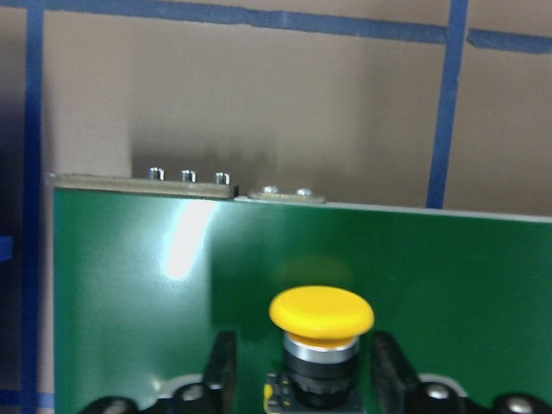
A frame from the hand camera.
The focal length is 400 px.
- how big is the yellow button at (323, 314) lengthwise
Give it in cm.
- Approx. 4.1 centimetres
